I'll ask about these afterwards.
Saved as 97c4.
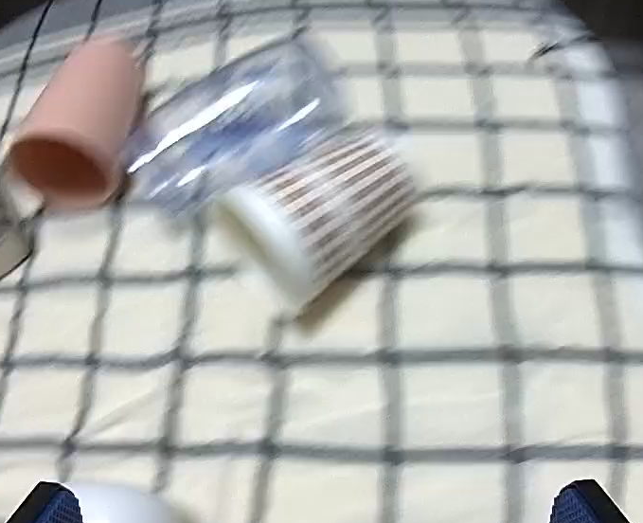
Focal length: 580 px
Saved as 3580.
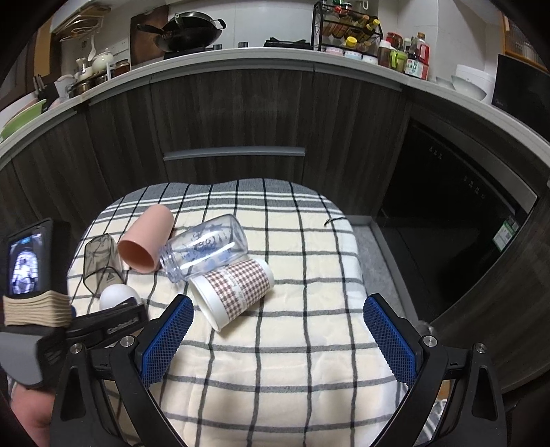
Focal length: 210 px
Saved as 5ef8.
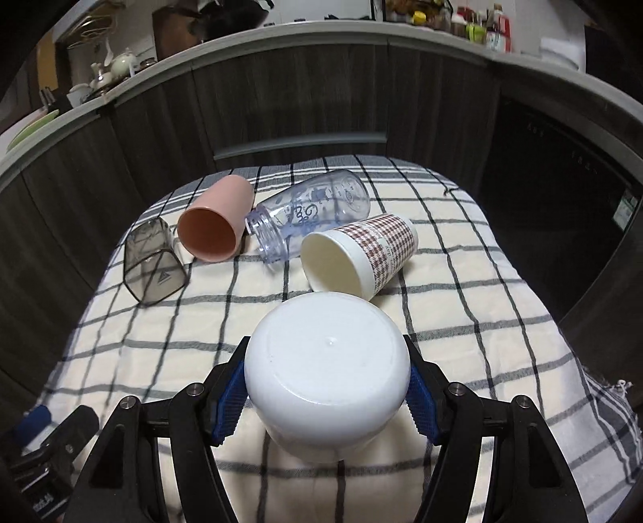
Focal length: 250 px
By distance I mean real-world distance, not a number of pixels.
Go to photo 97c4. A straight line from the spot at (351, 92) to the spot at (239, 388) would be 21 cm long.
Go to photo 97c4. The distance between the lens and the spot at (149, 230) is 34 cm.
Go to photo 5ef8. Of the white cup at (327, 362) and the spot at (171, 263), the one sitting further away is the spot at (171, 263).
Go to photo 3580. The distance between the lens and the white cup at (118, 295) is 20 cm.
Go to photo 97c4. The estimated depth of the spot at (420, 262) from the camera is 31 cm.
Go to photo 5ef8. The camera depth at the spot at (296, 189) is 23 cm.
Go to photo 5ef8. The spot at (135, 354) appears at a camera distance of 18 cm.
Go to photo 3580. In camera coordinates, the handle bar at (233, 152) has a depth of 75 cm.
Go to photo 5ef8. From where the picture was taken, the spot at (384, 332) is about 9 cm away.
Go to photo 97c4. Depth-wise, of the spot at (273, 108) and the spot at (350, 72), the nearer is the spot at (273, 108).
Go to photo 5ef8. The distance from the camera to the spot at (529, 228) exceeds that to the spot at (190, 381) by 40 cm.
